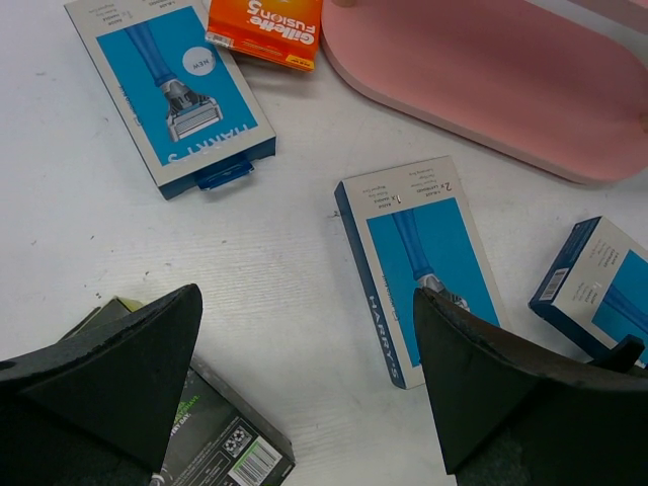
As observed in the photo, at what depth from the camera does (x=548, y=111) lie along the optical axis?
0.411 metres

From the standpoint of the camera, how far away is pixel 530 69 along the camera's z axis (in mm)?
417

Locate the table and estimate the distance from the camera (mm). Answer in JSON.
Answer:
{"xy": [284, 295], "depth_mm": 360}

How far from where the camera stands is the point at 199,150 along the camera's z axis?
1.108 feet

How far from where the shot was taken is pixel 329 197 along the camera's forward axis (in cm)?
38.5

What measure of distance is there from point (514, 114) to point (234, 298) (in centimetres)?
33.2

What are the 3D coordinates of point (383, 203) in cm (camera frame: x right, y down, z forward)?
(5.5, -4.0, 35.8)

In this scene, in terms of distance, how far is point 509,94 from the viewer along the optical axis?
40.7cm

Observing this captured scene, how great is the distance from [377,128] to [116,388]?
1.211ft

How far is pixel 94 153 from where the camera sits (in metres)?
0.357

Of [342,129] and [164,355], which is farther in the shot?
[342,129]

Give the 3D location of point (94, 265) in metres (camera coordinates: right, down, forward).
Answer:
(-0.195, 0.016, 0.339)

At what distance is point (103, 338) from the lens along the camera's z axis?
91 millimetres

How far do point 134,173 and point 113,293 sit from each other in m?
0.108

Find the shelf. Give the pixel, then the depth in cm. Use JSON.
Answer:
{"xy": [507, 82], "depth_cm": 41.0}

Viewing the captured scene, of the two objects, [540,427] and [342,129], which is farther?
[342,129]

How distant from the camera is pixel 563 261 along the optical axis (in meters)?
0.393

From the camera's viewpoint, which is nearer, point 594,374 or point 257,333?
point 594,374

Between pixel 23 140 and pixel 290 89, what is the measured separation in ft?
0.808
